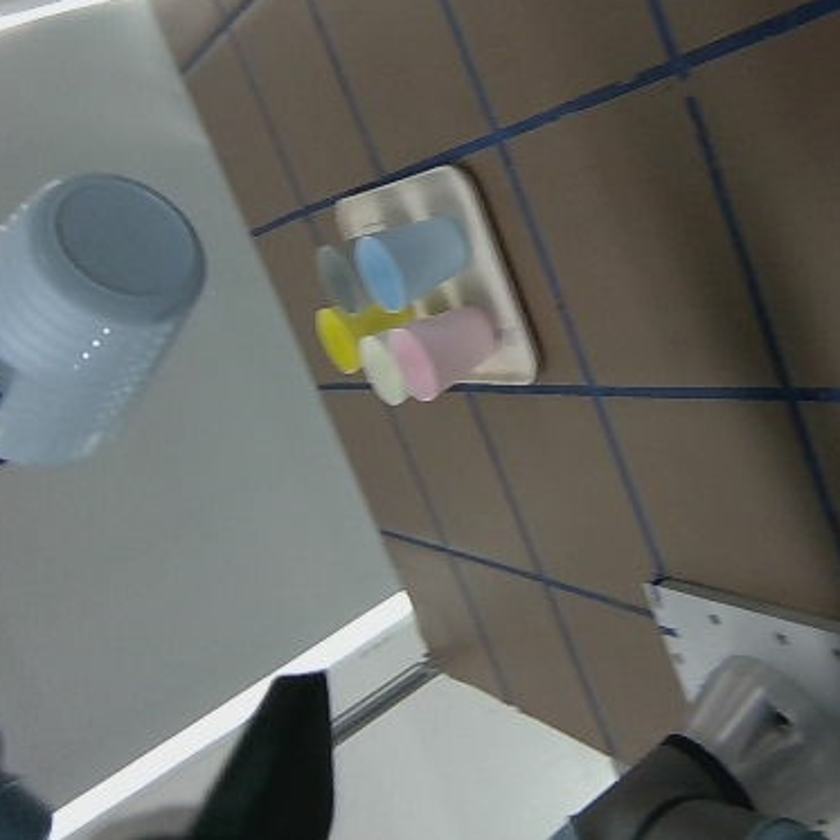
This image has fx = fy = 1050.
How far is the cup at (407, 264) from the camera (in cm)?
99.2
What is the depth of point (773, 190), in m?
0.663
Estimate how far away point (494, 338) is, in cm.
101.1
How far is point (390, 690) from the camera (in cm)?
159.1
